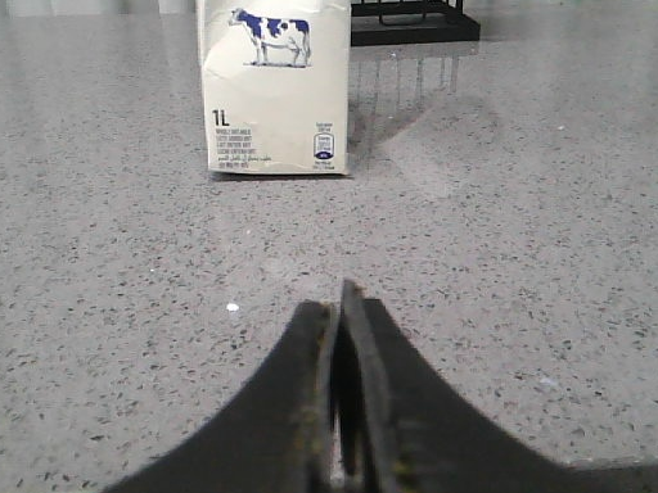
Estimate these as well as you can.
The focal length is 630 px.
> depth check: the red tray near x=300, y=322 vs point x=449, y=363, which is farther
No red tray in view
> Quick check: how far is point x=490, y=12 from point x=575, y=335 (m)?
0.572
> If I'm looking through this camera, how far away is the milk carton near x=273, y=59 (m)?
0.297
